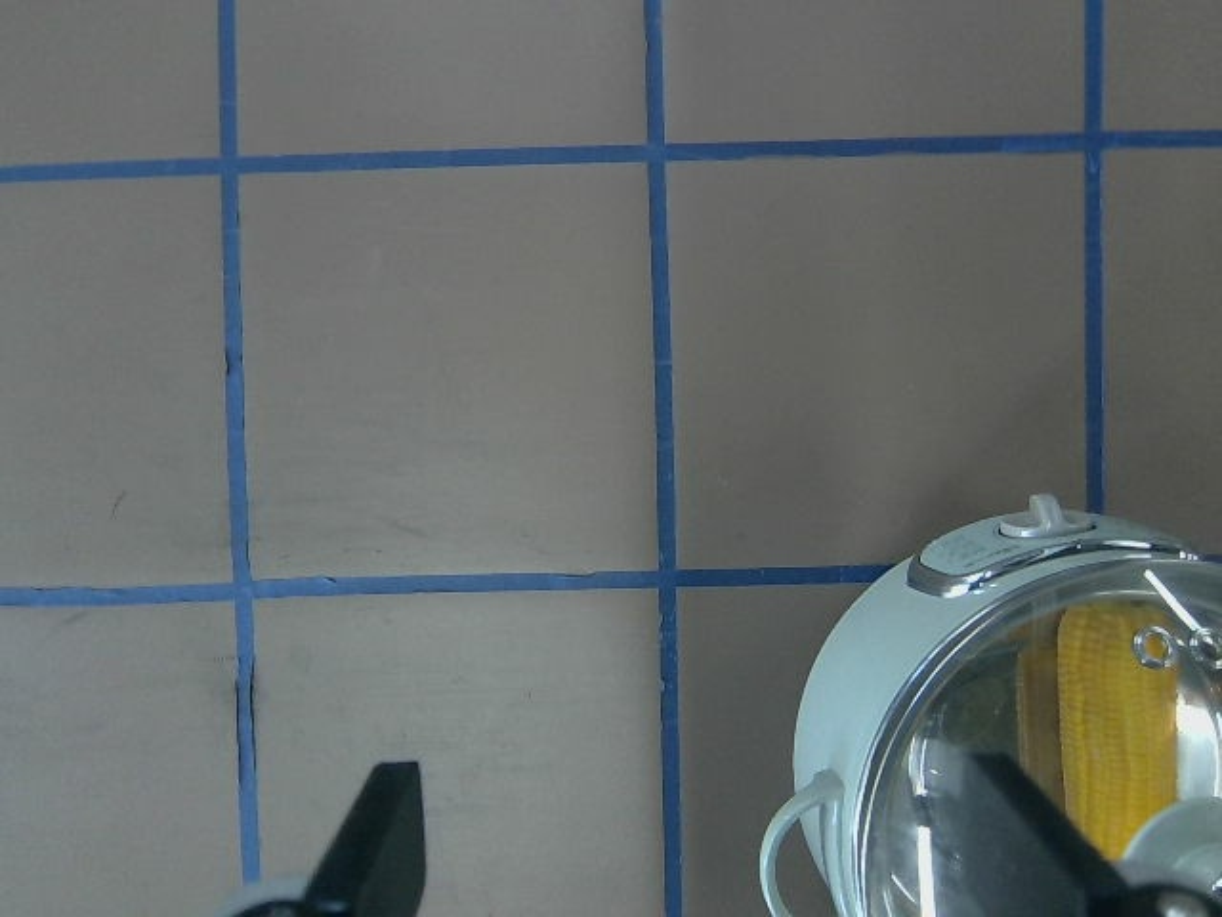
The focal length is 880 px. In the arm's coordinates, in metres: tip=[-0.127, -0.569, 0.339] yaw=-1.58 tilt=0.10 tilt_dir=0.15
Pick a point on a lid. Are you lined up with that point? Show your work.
Lid: at (1083, 677)
Where the gripper would land: (649, 560)
Error right in the picture ≈ 0.201 m
Error up in the picture ≈ -0.047 m
Picture right, in the arm's axes = (cos(yaw), sin(yaw)) = (cos(-1.58), sin(-1.58)) = (-0.009, -1.000)
Picture up, in the arm's axes = (-sin(yaw), cos(yaw)) = (1.000, -0.009)
Move = error right × picture right + error up × picture up = 0.201 × (-0.009, -1.000) + (-0.047) × (1.000, -0.009) = (-0.049, -0.201) m
Goal = tip + move = (-0.127, -0.569) + (-0.049, -0.201) = (-0.176, -0.770) m
Length of the move = √((-0.049)² + (-0.201)²) = 0.207 m
Lined up (within 0.02 m)? 0.207 ≥ 0.02, so no
